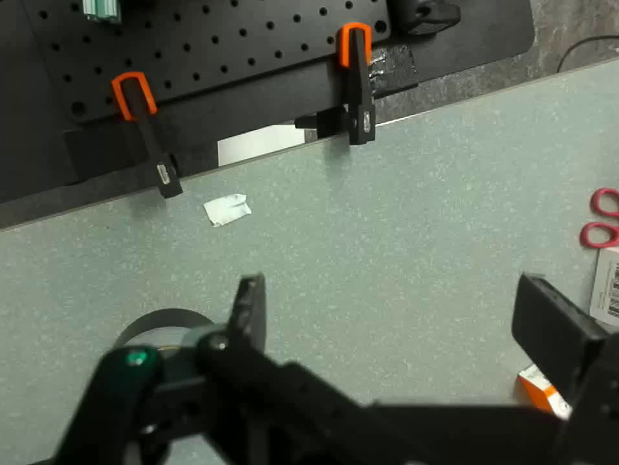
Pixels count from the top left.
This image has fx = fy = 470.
1. Next, the distance between the spot at pixel [144, 179] and the spot at pixel [365, 294]. Measure in centimeters. Round it.
26
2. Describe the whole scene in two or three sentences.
A speckled pale green-grey work surface is seen from above, with a black gripper reaching in along the bottom of the view. Two black and orange clamps sit along the far edge, next to a dark board full of holes. A small crumpled white scrap lies on the surface, and a few other items are near the right side.
3. For this image, determine the depth of the spot at pixel [530, 445]. Measure in centimeters. Round it.
9
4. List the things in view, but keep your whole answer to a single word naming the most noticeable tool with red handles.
Scissors
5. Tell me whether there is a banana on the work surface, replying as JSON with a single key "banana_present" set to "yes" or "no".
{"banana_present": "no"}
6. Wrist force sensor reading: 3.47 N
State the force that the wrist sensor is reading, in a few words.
3.47 N
